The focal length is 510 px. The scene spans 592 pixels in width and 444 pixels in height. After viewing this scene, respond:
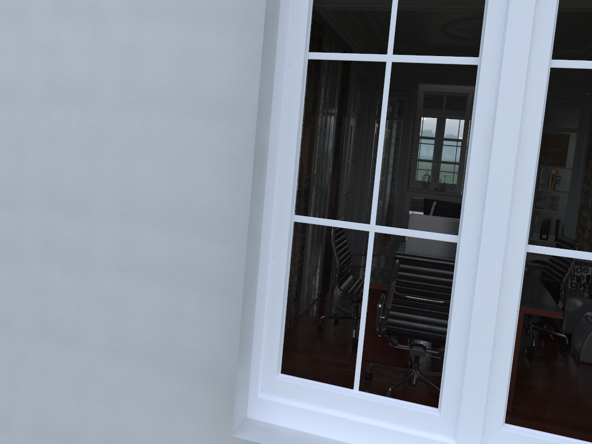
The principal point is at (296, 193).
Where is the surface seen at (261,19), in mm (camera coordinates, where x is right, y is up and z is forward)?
(-124, 625, 1844)

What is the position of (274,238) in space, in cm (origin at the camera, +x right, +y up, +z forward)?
(-7, -15, 175)

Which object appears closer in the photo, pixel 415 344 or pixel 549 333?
pixel 415 344

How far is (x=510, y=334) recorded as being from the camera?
1.55 meters

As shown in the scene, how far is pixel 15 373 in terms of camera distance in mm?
2284

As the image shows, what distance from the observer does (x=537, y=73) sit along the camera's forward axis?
1.48 m

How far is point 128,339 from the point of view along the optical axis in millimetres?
2095

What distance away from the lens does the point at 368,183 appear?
7.27 meters

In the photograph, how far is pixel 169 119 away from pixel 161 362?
0.97m

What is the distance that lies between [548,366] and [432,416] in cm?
324

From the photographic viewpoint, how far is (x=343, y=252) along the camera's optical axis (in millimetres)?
4698

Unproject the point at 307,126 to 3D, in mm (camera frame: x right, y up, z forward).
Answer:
(104, 585, 4504)

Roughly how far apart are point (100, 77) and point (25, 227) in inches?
29.1

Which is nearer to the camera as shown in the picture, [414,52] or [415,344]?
[415,344]

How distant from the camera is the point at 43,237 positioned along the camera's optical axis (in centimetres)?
219

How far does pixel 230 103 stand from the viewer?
1.90m

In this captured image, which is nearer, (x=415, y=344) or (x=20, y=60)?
(x=20, y=60)

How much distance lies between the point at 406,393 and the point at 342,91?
331 cm

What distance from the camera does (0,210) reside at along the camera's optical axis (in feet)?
7.39

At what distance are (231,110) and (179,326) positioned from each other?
0.87m

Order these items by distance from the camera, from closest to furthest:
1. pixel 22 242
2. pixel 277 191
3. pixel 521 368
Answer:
pixel 277 191 < pixel 22 242 < pixel 521 368

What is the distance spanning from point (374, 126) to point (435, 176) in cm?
114

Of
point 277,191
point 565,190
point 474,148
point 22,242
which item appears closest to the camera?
point 474,148
